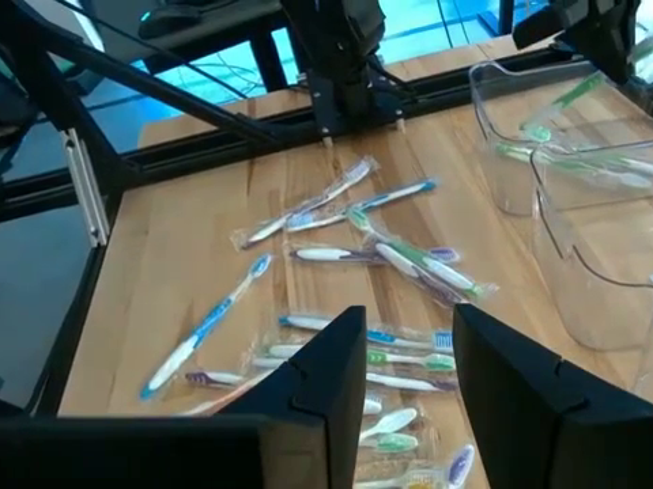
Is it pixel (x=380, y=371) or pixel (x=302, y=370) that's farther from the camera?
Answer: Pixel (x=380, y=371)
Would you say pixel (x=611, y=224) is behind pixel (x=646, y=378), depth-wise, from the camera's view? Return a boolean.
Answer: True
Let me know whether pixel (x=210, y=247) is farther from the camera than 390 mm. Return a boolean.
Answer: True
